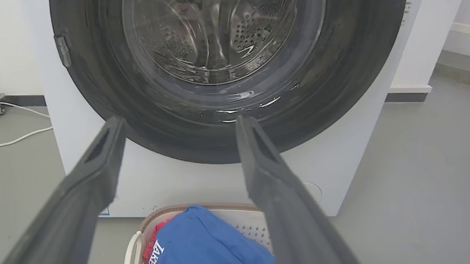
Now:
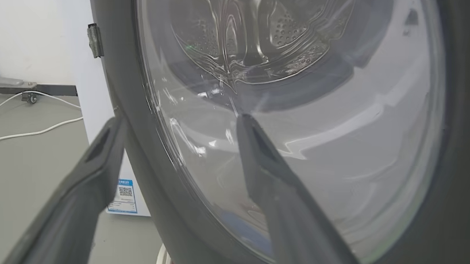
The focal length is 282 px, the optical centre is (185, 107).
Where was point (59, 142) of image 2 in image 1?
[30, 152]
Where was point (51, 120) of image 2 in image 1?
[21, 130]
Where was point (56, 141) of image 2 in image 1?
[26, 151]
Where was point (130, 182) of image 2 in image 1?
hidden
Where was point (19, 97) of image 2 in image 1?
out of view
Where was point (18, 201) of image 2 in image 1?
out of view
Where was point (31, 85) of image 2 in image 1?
out of view
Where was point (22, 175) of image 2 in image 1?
out of view
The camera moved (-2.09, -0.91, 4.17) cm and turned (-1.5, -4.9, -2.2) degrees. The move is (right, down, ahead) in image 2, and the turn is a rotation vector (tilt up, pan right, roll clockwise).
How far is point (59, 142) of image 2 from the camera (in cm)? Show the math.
Same point in image 1: (30, 152)
Lens distortion: small
Without the rotation = (30, 152) rotated by (1.5, 4.9, 2.2) degrees = (59, 137)
Disparity in y = 137 − 142 = -5 px, too small to triangulate
Depth by eye ≈ 93.2 cm
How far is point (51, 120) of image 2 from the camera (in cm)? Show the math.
Same point in image 1: (21, 130)
Lens distortion: small
Without the rotation = (21, 130) rotated by (1.5, 4.9, 2.2) degrees = (51, 116)
Disparity in y = 116 − 120 = -4 px, too small to triangulate
Depth by eye ≈ 104.6 cm
